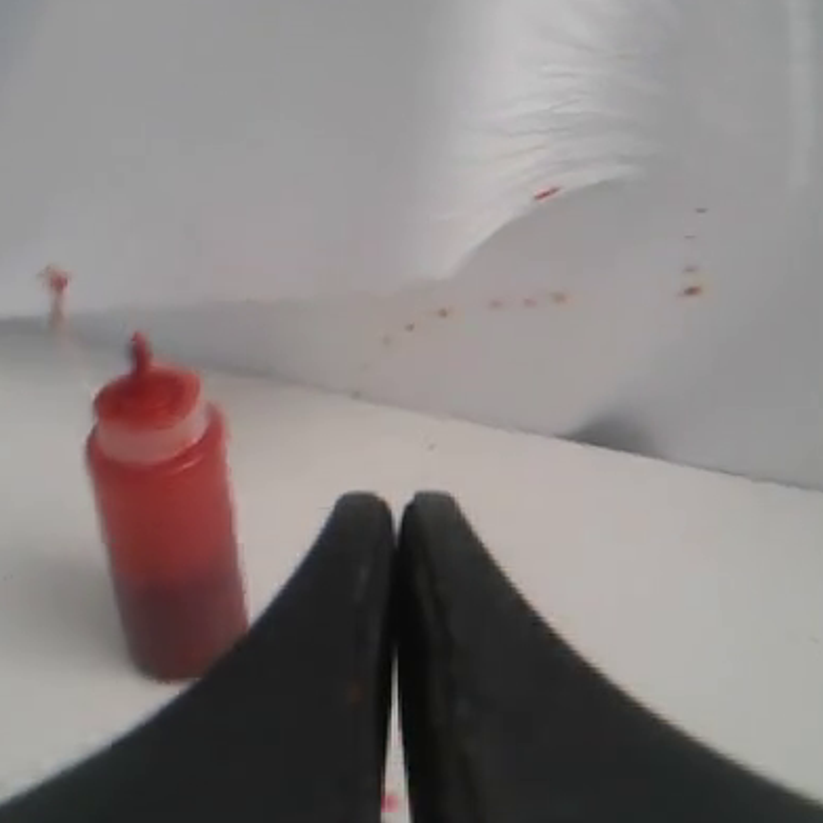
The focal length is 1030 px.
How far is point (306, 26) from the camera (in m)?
0.563
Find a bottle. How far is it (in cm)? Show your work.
Pixel: (165, 525)
Opposite edges: (99, 514), (233, 498)
Size in pixels = √((233 − 99)² + (514 − 498)²) = 135 px
Actual size ≈ 6.9 cm
Distance from the camera = focal length × actual size / size in pixels = 1030 × 6.9 / 135 = 52.6 cm
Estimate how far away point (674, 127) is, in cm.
55.3
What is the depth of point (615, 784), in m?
0.060
